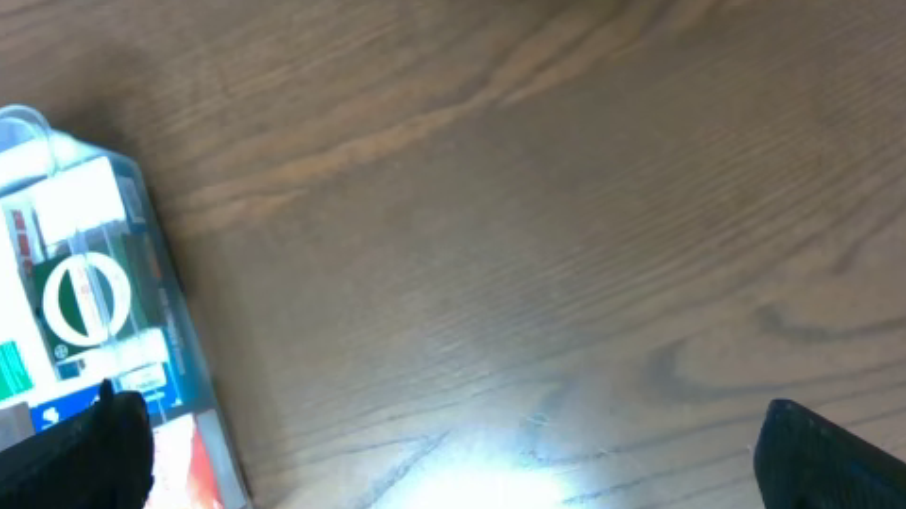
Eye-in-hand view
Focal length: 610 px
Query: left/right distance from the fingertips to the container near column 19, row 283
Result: Left: 270 mm
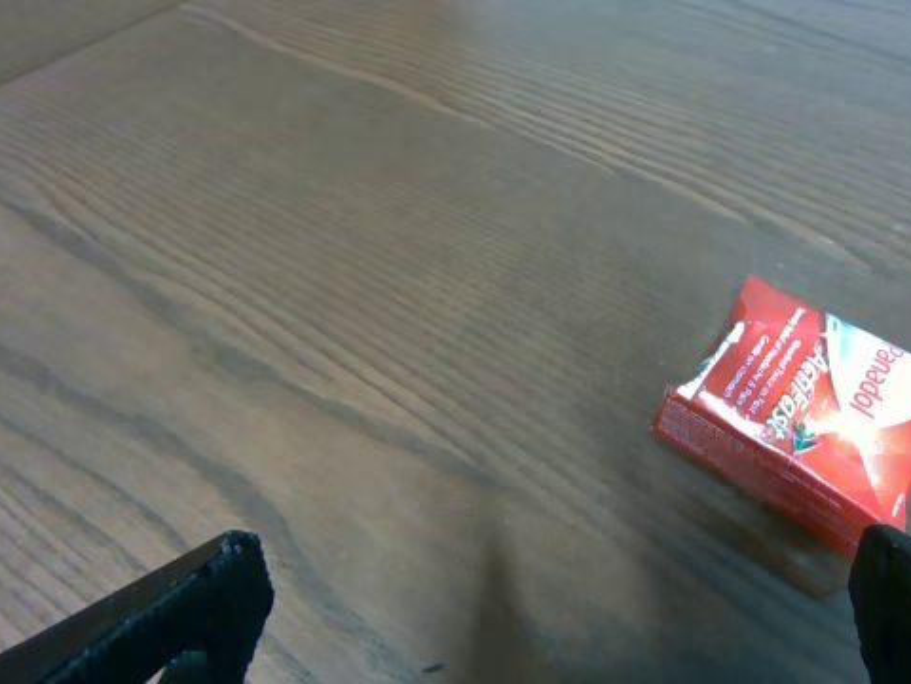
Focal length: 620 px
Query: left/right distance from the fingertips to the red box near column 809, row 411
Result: Right: 88 mm
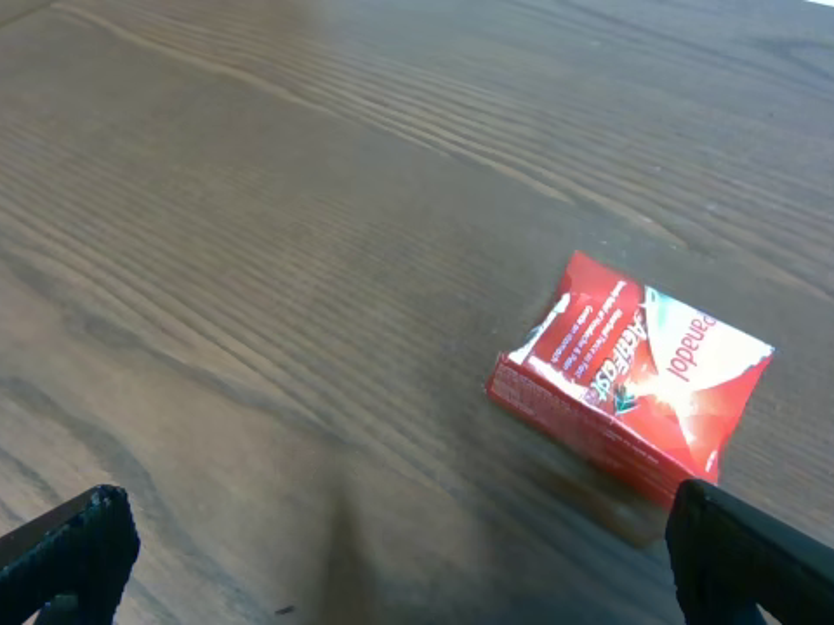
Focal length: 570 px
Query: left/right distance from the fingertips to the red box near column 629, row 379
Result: Right: 87 mm
